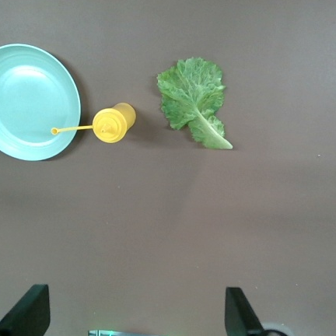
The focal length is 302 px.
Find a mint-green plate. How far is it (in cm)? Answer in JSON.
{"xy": [22, 101], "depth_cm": 54.3}
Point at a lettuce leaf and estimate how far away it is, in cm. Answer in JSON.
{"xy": [193, 98], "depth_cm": 51.2}
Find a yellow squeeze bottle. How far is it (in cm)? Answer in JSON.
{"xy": [113, 123], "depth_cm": 40.4}
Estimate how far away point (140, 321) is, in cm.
68.9
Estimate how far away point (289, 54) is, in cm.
50.3
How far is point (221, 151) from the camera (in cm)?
56.0
